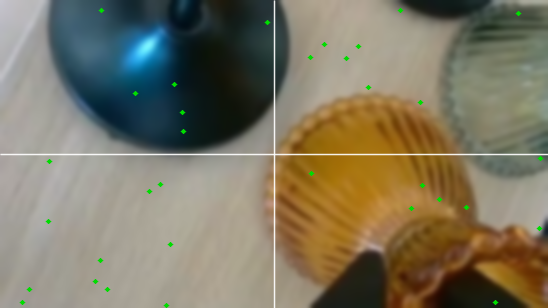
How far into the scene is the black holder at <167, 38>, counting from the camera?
14.3 cm
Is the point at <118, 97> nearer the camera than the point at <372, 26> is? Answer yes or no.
yes
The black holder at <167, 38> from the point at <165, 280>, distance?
7.3 cm
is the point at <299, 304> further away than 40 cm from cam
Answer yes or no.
no
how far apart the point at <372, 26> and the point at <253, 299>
10.4 cm
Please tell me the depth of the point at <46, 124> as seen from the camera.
15.8 cm
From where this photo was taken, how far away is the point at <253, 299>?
17.1 cm
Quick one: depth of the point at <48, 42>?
15.9 cm
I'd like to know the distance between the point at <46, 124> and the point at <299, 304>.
9.5 cm
